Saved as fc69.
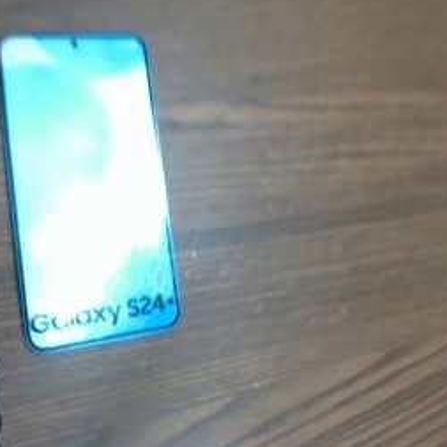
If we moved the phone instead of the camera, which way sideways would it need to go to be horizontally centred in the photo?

Right

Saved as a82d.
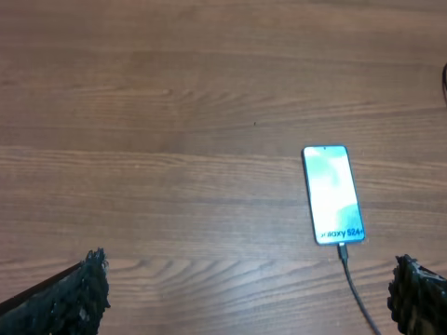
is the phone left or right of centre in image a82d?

Right

